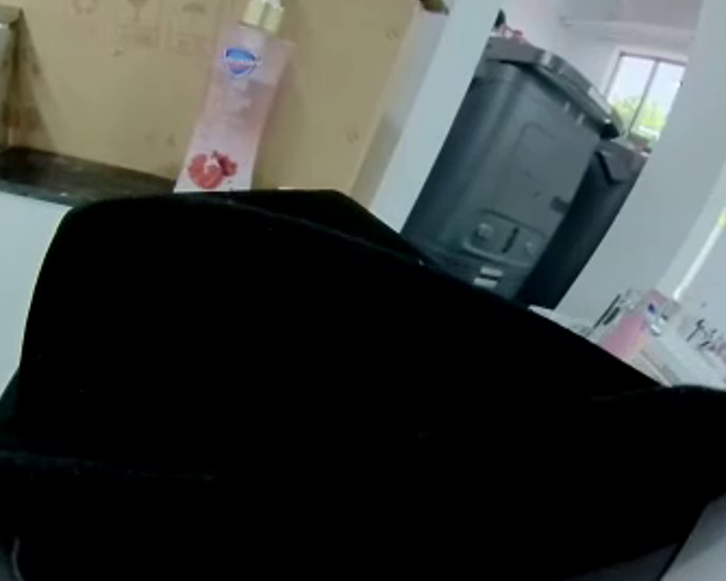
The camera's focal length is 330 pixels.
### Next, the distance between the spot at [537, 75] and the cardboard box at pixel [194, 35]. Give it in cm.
81.8

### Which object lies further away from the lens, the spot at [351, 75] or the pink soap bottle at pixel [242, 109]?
spot at [351, 75]

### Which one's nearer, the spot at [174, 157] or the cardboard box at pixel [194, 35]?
cardboard box at pixel [194, 35]

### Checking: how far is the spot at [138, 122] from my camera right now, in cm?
28.1

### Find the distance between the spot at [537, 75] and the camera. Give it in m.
0.710

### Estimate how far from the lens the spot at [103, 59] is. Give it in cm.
22.2

